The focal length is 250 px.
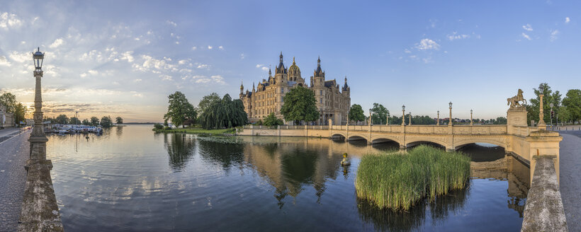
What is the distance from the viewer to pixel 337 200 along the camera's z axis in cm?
1347

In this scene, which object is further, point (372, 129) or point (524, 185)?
point (372, 129)

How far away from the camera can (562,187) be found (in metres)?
8.88

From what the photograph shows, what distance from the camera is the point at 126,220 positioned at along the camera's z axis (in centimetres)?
1078

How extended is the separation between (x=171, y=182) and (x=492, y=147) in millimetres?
43836

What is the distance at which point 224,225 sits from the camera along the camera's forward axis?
10.3m

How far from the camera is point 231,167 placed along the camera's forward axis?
23.1 m

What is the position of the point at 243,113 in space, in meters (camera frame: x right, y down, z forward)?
(-15.02, -0.79, 79.69)

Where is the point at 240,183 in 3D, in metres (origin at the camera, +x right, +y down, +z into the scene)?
(-3.46, 4.69, 17.31)

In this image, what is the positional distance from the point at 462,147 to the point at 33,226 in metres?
43.1

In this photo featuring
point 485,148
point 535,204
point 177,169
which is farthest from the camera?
point 485,148

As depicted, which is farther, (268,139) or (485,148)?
(268,139)

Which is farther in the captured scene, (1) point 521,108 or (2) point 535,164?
(1) point 521,108

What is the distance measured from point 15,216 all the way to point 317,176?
15918 millimetres

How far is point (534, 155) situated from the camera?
31.1 feet

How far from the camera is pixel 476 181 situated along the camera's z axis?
16.8 metres

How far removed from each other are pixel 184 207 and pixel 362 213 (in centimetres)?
857

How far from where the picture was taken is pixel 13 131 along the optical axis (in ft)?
170

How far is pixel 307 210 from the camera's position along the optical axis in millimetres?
12117

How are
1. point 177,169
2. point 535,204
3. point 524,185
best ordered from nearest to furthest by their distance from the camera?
1. point 535,204
2. point 524,185
3. point 177,169

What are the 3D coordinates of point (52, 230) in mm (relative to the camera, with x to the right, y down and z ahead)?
(-5361, 2573, 5621)

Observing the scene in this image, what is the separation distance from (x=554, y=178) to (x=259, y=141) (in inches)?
1788

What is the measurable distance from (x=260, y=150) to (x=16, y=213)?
28.9m
